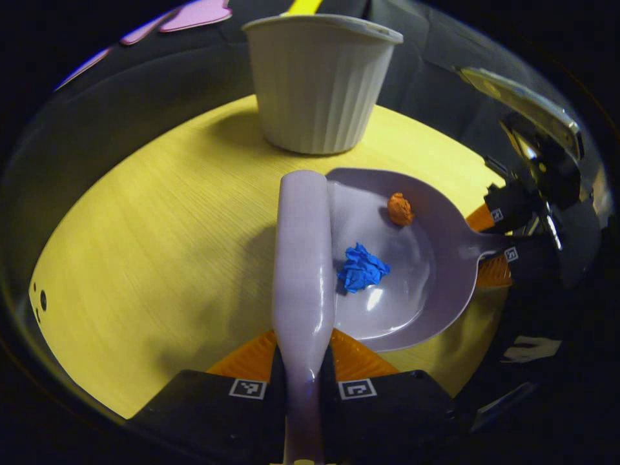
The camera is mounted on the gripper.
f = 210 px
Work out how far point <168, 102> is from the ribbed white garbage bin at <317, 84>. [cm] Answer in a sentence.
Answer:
Point <168, 102> and the ribbed white garbage bin at <317, 84> are 34.8 cm apart.
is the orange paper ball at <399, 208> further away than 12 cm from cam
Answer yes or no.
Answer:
Yes.
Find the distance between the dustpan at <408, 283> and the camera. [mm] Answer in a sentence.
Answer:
From where the picture was taken, the dustpan at <408, 283> is about 195 mm away.
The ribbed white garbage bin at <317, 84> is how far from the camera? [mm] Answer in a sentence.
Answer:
The distance between the lens and the ribbed white garbage bin at <317, 84> is 182 mm.
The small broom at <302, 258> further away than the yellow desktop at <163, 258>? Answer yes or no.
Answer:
No.
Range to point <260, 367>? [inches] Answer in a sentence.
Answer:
Point <260, 367> sits 3.3 in from the camera.
